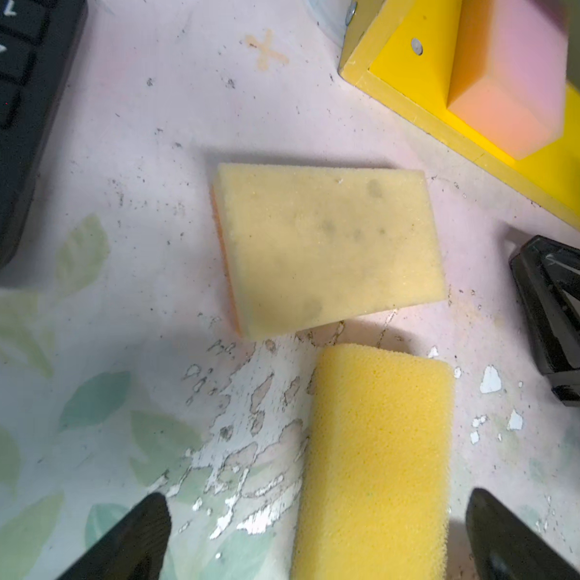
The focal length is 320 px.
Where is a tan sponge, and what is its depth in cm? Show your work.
Position in the image: (329, 245)
Edge pixels: (314, 167), (344, 319)
Size in pixels = √((344 - 314)² + (319 - 167)²) = 155 px
Actual size ≈ 6.8 cm
Depth = focal length · actual size / size in pixels = 320 · 6.8 / 155 = 14.0 cm
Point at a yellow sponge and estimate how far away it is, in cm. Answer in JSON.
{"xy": [375, 462], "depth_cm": 14.7}
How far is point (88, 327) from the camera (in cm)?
12.8
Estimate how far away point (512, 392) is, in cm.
22.9
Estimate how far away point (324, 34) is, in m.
0.187
